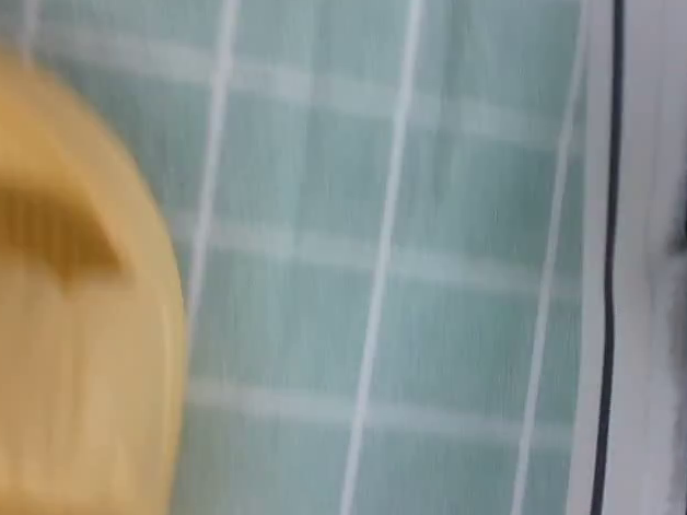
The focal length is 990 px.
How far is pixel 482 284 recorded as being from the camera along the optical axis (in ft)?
0.88

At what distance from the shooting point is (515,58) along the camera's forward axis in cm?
27.1

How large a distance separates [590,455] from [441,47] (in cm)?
12.1

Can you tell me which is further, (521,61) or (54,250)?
(521,61)

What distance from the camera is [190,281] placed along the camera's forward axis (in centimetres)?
26.5

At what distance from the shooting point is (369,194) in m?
0.27

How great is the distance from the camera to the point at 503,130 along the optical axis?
0.887 ft

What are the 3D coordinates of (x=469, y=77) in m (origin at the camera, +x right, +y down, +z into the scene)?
(0.035, -0.049, 0.270)

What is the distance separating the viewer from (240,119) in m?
0.27

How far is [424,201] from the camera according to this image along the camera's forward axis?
10.58 inches

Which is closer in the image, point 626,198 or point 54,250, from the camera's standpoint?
point 54,250

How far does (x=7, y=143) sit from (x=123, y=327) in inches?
1.96

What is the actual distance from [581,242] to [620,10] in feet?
0.22

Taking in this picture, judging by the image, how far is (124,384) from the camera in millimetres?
233

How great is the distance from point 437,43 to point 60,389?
13.1 cm

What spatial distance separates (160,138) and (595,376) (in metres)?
0.13

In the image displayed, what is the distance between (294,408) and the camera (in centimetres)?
26.6

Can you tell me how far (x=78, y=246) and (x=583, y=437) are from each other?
0.14 m

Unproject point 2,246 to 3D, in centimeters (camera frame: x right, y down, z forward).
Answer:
(-7.6, -0.2, 23.5)

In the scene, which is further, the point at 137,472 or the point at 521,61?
the point at 521,61

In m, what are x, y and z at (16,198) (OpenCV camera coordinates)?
(-0.075, -0.013, 0.241)
